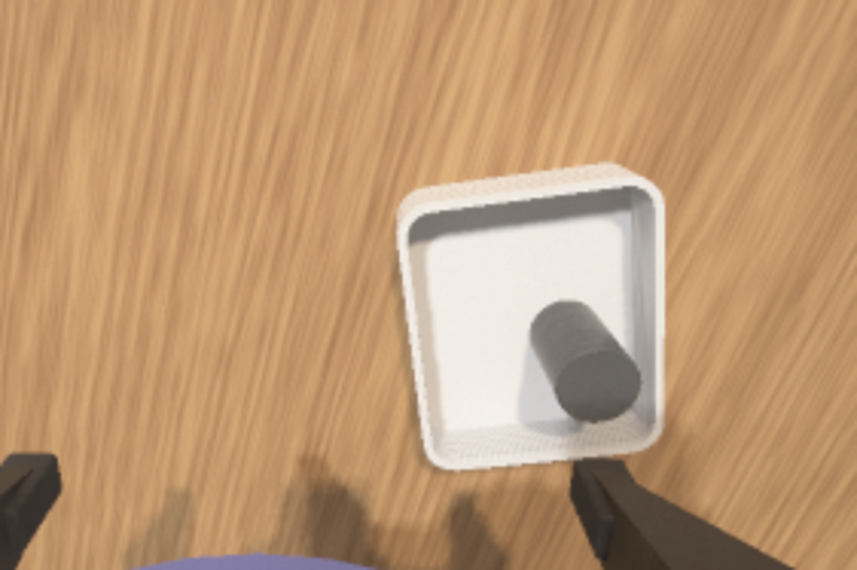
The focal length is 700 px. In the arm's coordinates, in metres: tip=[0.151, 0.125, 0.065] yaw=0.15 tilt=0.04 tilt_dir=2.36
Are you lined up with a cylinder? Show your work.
Cylinder: at (584, 364)
Where the gripper would land: (346, 273)
Gap right in the picture ≈ 0.079 m
Gap up in the picture ≈ -0.014 m
Picture right, in the arm's axes = (cos(yaw), sin(yaw)) = (cos(0.15), sin(0.15)) = (0.989, 0.149)
Picture up, in the arm's axes = (-sin(yaw), cos(yaw)) = (-0.149, 0.989)
Move = gap right × picture right + gap up × picture up = 0.079 × (0.989, 0.149) + (-0.014) × (-0.149, 0.989) = (0.080, -0.002) m
New position = tip + move = (0.151, 0.125) + (0.080, -0.002) = (0.231, 0.123) m
Distance to move = √(0.080² + (-0.002)²) = 0.080 m
Lined up (within 0.02 m)? 0.080 ≥ 0.02, so no
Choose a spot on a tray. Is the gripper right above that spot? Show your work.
Tray: at (507, 288)
Where the gripper would land: (346, 273)
Gap right in the picture ≈ 0.061 m
Gap up in the picture ≈ -0.004 m
Picture right, in the arm's axes = (cos(yaw), sin(yaw)) = (cos(0.15), sin(0.15)) = (0.989, 0.149)
Picture up, in the arm's axes = (-sin(yaw), cos(yaw)) = (-0.149, 0.989)
Move = gap right × picture right + gap up × picture up = 0.061 × (0.989, 0.149) + (-0.004) × (-0.149, 0.989) = (0.061, 0.005) m
New position = tip + move = (0.151, 0.125) + (0.061, 0.005) = (0.212, 0.130) m
Distance to move = √(0.061² + 0.005²) = 0.061 m
Lined up (within 0.02 m)? 0.061 ≥ 0.02, so no
